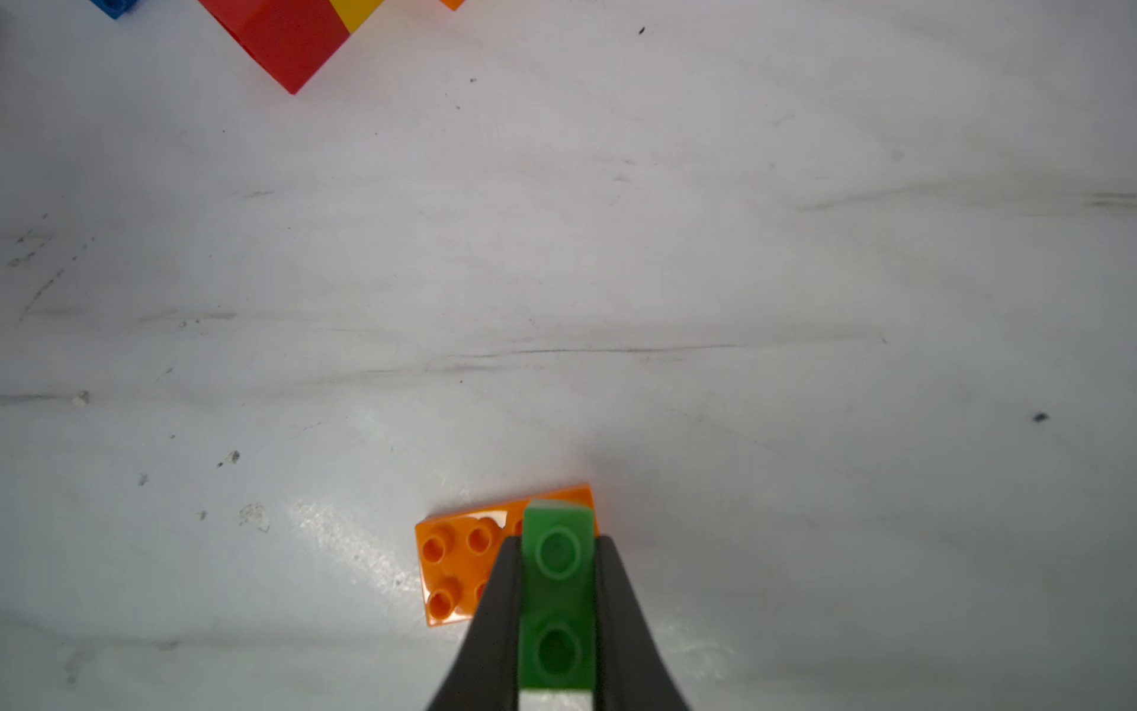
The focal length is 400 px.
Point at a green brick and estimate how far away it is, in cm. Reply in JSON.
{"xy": [558, 544], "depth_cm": 8.5}
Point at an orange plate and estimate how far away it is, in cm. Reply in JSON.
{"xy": [459, 539], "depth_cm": 13.8}
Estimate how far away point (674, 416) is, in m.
0.149
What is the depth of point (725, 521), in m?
0.142
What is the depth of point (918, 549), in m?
0.136
